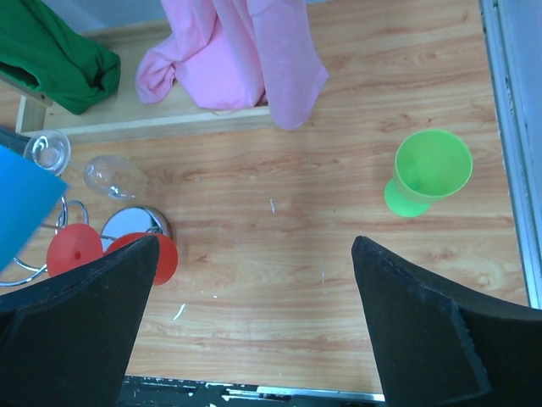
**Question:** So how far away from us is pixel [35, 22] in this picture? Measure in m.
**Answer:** 0.559 m

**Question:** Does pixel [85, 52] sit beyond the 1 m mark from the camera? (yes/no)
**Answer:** no

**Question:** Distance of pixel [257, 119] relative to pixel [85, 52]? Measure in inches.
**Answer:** 14.1 in

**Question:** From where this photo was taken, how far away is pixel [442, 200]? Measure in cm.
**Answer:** 52.6 cm

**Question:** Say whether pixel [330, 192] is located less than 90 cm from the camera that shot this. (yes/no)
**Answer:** yes

